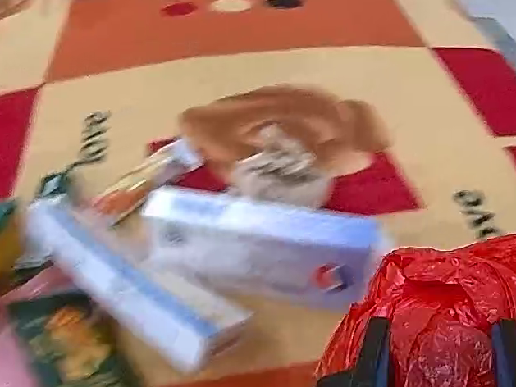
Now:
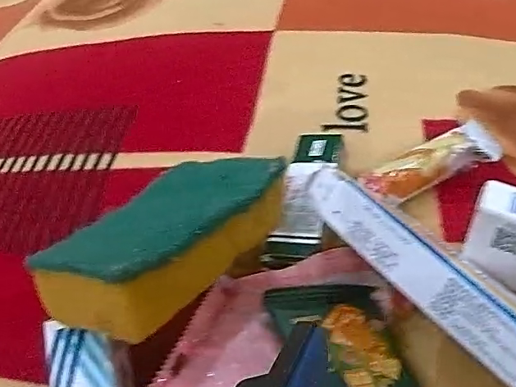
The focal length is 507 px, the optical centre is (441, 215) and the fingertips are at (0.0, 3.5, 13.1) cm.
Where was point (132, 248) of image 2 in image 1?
out of view
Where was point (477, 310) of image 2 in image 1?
[133, 302]
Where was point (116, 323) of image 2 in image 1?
out of view
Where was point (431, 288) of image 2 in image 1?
[105, 285]
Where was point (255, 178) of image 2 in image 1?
out of view
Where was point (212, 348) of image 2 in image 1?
out of view
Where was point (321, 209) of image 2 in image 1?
[43, 236]
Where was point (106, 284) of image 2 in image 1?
out of view
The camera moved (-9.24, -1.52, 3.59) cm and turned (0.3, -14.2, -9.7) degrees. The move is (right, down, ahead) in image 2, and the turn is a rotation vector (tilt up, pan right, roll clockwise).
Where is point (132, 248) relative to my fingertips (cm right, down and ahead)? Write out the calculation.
Match in image 1: out of view, so can't triangulate
Depth ≈ 13.3 cm
Right of the camera ≈ -9.3 cm
Down from the camera ≈ 1.0 cm
Offset = (right, down, depth) − fingertips = (-9.3, 1.0, 13.3) − (0.0, 3.5, 13.1) = (-9.3, -2.5, 0.2) cm
Would the fingertips close on that exact spot? no
